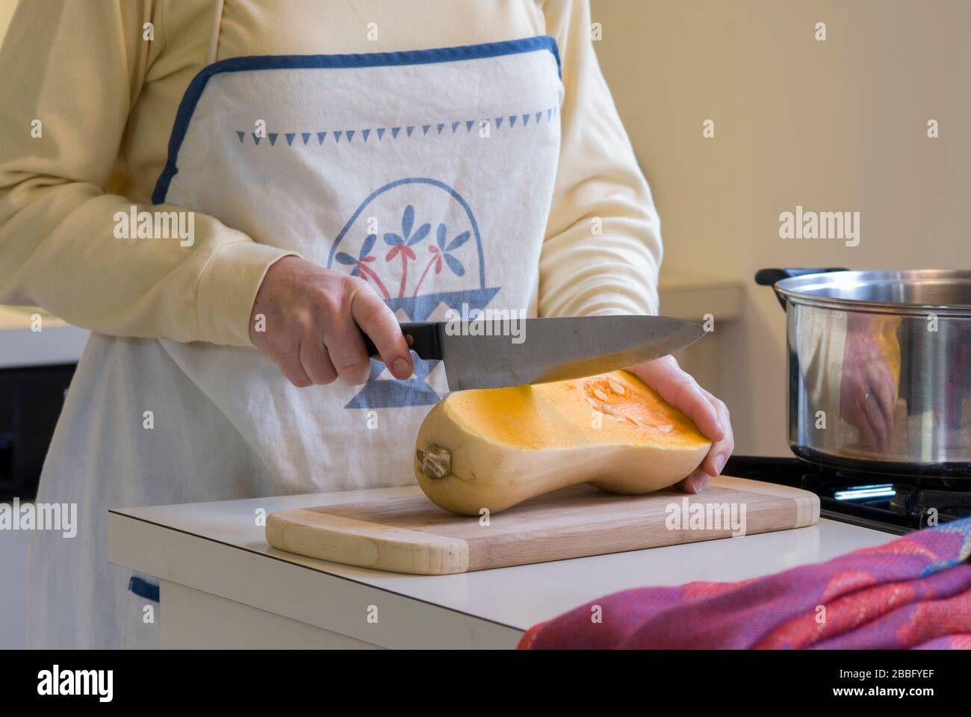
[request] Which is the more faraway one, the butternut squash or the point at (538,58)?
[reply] the point at (538,58)
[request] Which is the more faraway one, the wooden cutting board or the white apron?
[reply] the white apron
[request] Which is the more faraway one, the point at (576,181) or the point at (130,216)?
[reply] the point at (576,181)
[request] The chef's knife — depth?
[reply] 1.41 meters
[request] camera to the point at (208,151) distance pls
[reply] 1.57 meters
